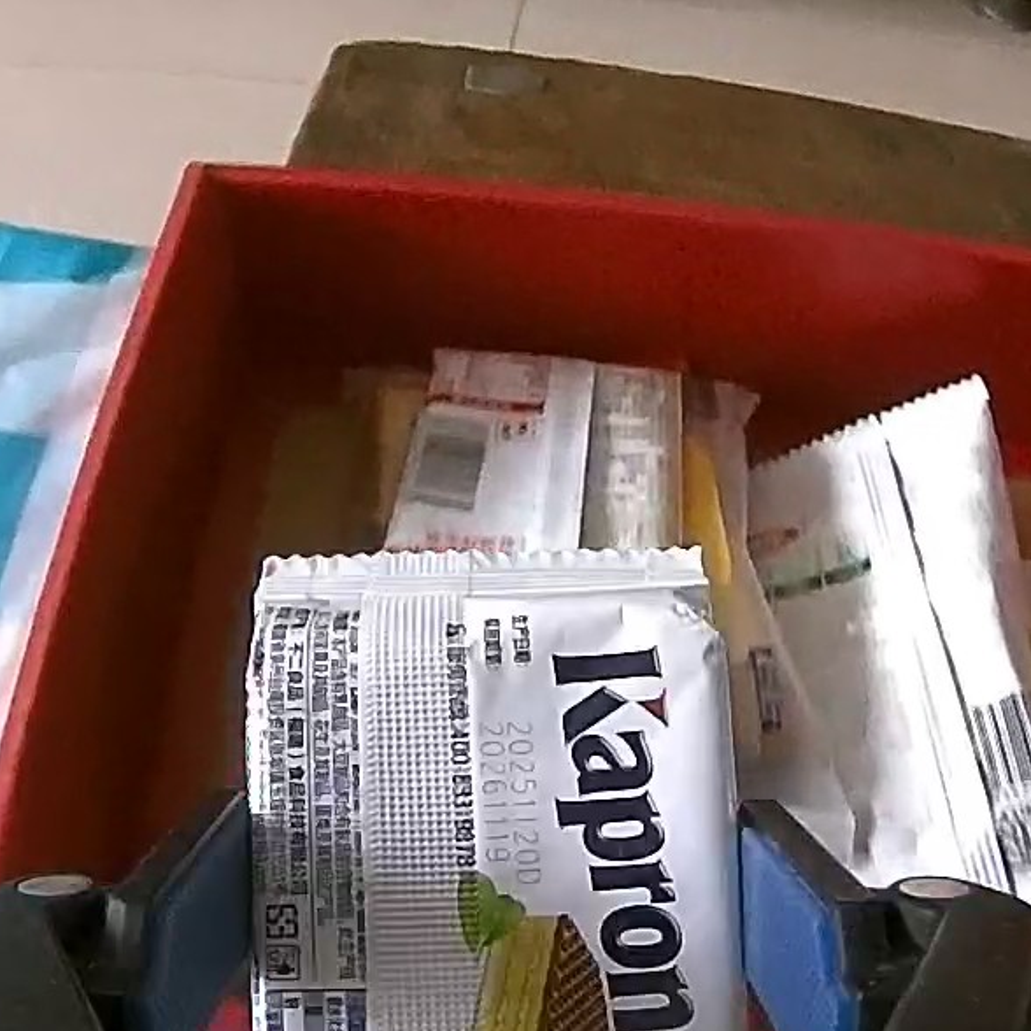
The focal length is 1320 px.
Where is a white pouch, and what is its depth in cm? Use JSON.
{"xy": [500, 444], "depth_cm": 27.4}
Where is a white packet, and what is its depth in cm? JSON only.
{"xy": [500, 982], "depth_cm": 13.5}
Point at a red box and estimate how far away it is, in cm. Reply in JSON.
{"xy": [286, 277], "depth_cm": 29.9}
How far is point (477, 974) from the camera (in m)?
0.136
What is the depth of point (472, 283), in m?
0.298
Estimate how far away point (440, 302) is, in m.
0.303
